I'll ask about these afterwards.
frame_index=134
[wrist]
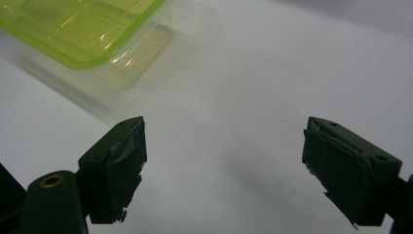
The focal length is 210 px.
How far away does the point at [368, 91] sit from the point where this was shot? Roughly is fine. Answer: 16 cm
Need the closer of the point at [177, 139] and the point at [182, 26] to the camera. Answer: The point at [177, 139]
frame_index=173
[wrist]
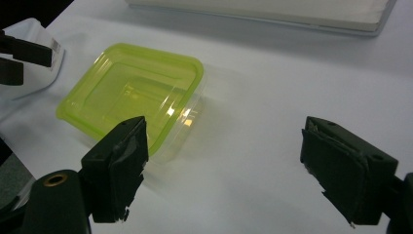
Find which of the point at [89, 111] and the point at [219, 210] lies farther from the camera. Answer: The point at [89, 111]
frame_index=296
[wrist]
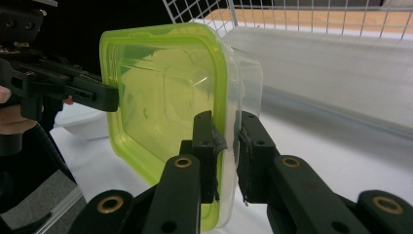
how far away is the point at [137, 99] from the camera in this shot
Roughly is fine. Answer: 19 cm
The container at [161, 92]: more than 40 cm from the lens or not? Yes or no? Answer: No
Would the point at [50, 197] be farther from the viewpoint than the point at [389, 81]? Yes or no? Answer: Yes
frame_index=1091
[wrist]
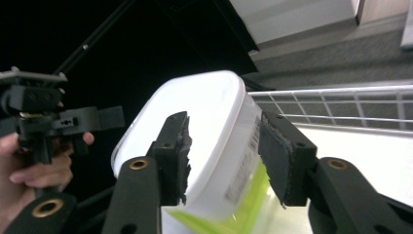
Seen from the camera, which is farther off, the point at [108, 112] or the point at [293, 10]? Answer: The point at [293, 10]
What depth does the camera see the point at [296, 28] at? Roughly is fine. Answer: 159 cm
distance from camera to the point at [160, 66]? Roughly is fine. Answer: 132 cm
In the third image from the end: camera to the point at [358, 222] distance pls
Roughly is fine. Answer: 7 cm
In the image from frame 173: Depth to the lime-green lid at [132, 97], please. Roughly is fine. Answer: 27 cm
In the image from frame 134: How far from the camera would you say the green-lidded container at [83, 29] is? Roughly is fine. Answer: 22 cm
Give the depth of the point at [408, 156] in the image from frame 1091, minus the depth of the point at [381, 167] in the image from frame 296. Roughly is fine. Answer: -6 cm
